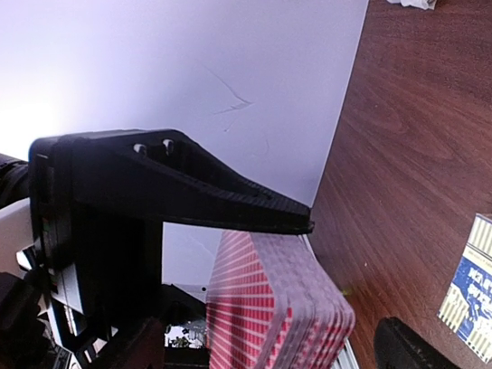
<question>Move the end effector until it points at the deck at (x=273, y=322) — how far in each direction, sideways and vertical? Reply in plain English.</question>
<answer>The offset is 0.0 centimetres to the right and 3.5 centimetres up.</answer>
